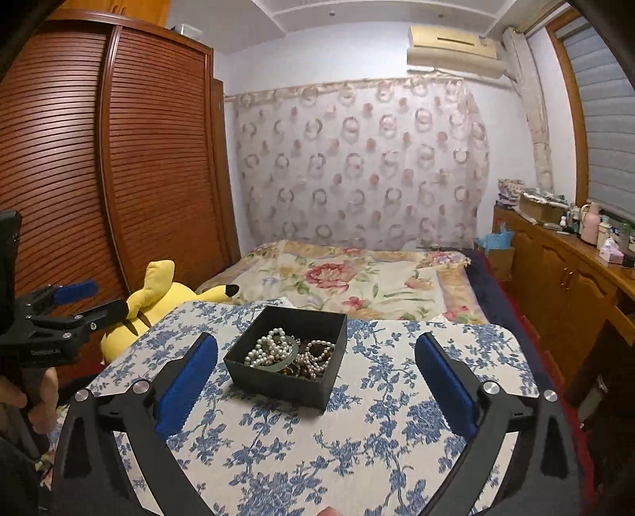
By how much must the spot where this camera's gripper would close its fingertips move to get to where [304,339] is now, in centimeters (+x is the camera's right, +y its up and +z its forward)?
(-2.0, -7.3, 23.7)

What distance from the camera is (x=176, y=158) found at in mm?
965

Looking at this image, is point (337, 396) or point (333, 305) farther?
point (333, 305)

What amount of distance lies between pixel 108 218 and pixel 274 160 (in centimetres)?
168.5

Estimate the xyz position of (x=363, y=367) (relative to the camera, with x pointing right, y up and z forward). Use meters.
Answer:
(0.065, -0.137, 0.313)

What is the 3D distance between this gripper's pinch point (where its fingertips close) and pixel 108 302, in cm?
16.0

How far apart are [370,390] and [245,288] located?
0.897 m

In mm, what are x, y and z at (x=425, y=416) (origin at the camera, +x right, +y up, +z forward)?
(125, -171, 223)

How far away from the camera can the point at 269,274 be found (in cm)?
124.5

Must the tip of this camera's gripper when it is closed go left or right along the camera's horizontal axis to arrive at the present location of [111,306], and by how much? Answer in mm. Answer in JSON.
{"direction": "left", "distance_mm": 157}

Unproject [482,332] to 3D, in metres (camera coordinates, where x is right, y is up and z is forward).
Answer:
(0.276, -0.106, 0.329)

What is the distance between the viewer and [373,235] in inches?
84.61

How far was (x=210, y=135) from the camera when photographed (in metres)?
1.159

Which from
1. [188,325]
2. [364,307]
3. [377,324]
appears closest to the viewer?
[377,324]

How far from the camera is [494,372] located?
9.89 inches

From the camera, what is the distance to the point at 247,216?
7.787 ft

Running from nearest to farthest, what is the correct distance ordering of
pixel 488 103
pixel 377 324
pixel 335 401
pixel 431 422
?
pixel 431 422
pixel 335 401
pixel 377 324
pixel 488 103

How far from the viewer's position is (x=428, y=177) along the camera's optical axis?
1.809 meters

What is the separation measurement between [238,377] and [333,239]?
203.4 centimetres

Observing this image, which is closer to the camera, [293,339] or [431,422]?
[431,422]

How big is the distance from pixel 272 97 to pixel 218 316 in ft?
7.181

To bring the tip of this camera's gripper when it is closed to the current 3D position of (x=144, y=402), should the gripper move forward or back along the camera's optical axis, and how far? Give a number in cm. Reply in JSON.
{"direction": "back", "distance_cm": 7.5}

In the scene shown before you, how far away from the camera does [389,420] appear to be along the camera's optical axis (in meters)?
0.230

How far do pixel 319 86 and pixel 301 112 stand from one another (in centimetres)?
29.7

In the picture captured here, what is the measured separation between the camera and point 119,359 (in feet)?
1.063

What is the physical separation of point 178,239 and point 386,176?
1657 mm
